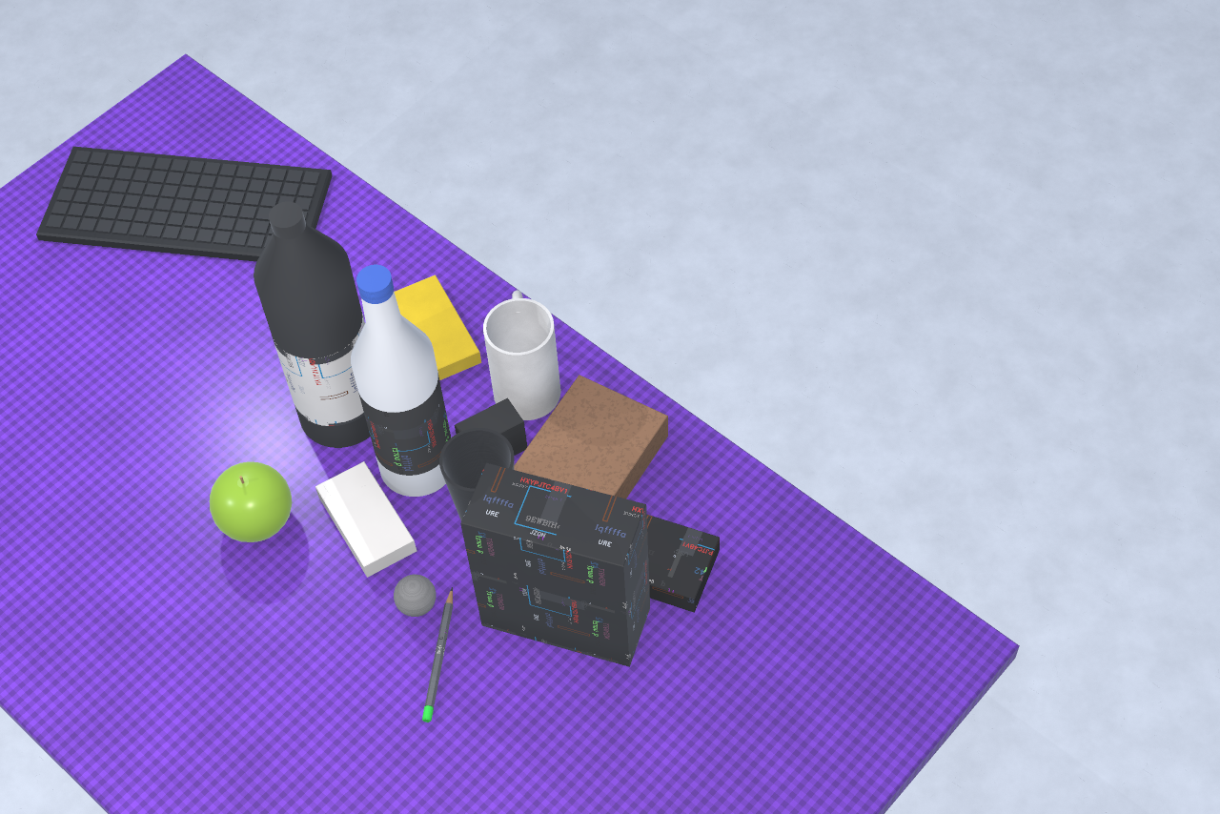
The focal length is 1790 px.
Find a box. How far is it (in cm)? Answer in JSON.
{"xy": [596, 440], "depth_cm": 174.7}
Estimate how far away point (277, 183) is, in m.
1.98
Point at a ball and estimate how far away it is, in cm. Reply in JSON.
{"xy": [415, 595], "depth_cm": 166.1}
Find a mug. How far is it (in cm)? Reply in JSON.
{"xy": [524, 370], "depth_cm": 173.7}
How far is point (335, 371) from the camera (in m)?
1.69
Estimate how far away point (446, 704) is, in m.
1.64
